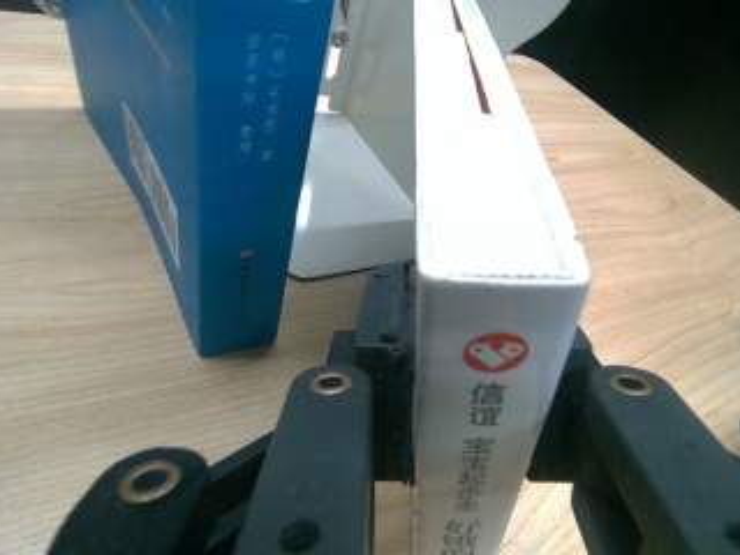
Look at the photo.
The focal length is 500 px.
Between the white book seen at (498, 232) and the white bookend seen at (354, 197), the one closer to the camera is the white book.
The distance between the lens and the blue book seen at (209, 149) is twelve centimetres.
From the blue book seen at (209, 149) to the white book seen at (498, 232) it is eight centimetres.
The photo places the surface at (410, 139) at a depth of twenty-six centimetres.
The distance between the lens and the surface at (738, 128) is eighty centimetres.
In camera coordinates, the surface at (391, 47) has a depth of twenty-six centimetres.
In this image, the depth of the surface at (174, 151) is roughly fourteen centimetres.
